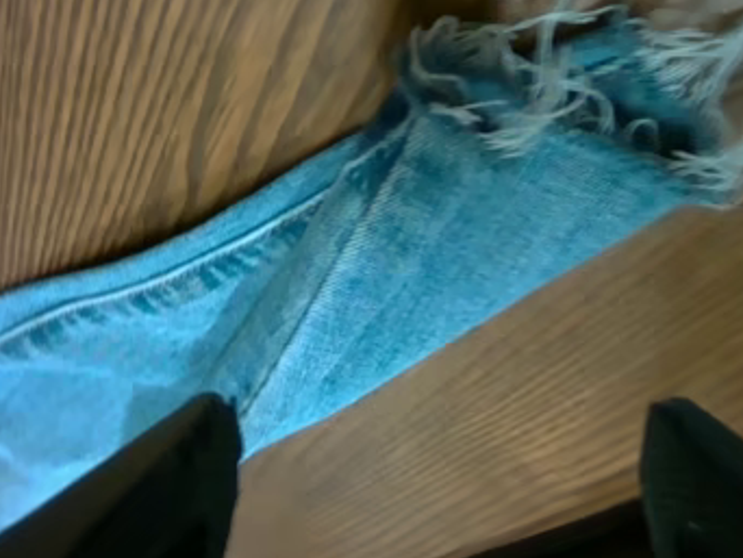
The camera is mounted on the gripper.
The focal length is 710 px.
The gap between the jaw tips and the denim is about 5 centimeters.
